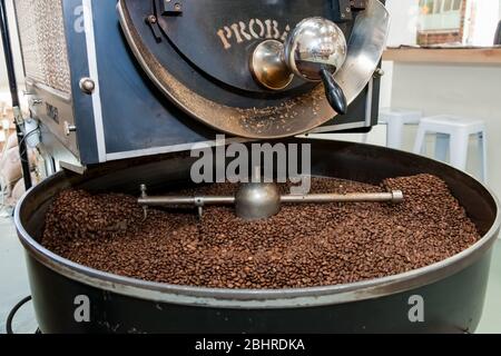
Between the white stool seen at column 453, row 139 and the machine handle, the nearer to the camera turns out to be the machine handle.
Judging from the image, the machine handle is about 0.10 m long.
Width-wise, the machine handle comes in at 0.03 m.
